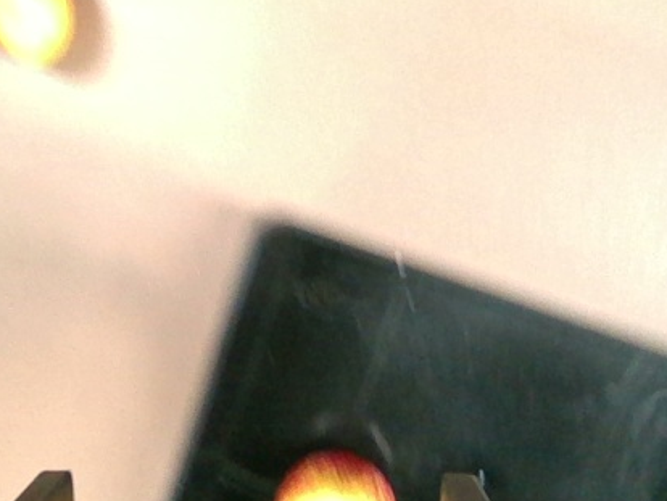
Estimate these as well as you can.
Prompt: Say the depth of the spot at [540, 216]. Answer in cm.
Response: ~35.1 centimeters

Prompt: the camera and the spot at [500, 390] less than 50 centimeters apart?
Response: yes

Prompt: Need depth of the spot at [297, 472] from the camera. Answer in cm.
Response: ~34.1 centimeters

Prompt: Report the depth value at the spot at [622, 71]. Answer in cm.
Response: ~34.2 centimeters

Prompt: the depth at the spot at [625, 99]? Answer in cm.
Response: ~34.3 centimeters

Prompt: Along the viewing direction, how far away is the spot at [548, 427]? Answer in cm.
Response: ~36.1 centimeters

Prompt: Based on this photo, what's the distance between the spot at [540, 216] and the spot at [297, 472]? Answer in cm.
Response: ~19.5 centimeters

Prompt: how far is it the spot at [298, 161] to the spot at [622, 71]
Answer in cm.
Response: ~17.9 centimeters

